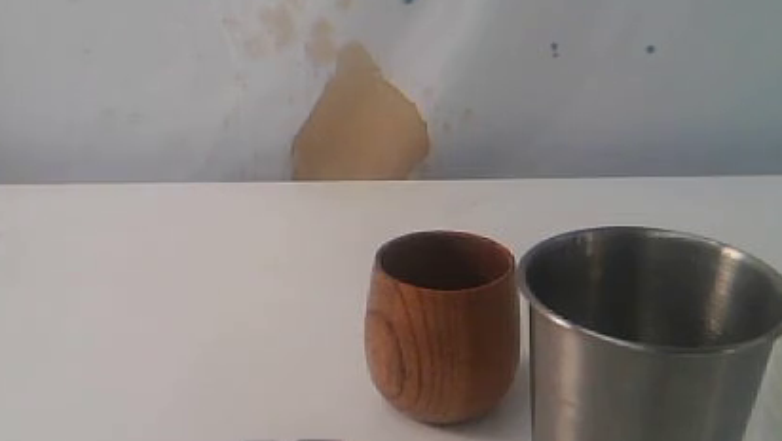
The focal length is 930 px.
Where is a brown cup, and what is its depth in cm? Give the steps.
Position in the image: (441, 325)
Edge pixels: (442, 232), (442, 422)
Apparent span = 422 − 232 = 190 px
Physical span ≈ 9.0 cm
Depth = focal length × physical span ÷ apparent span = 930 × 9.0 ÷ 190 = 44.1 cm
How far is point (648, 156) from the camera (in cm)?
73.8
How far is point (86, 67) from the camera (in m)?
0.722
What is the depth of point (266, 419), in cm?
45.4
